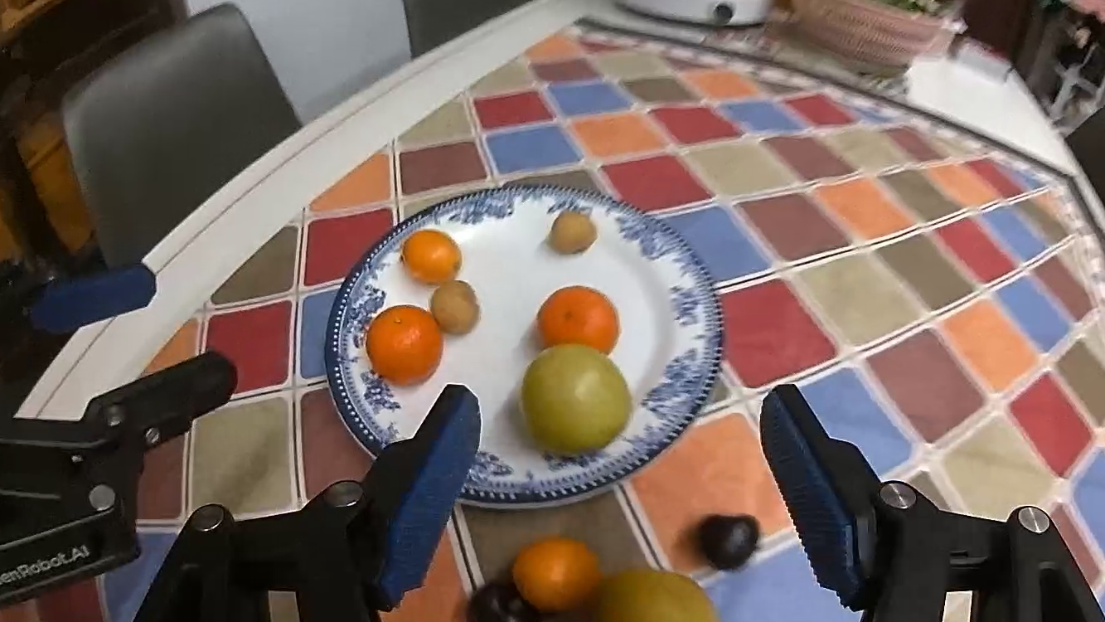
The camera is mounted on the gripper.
the green fruit seen at (x=573, y=392) - width: 1.7 inches
estimated depth of the small tan fruit seen at (x=453, y=306): 9.9 inches
which farther the blue-rimmed plate seen at (x=670, y=347) or the green fruit seen at (x=573, y=392): The blue-rimmed plate
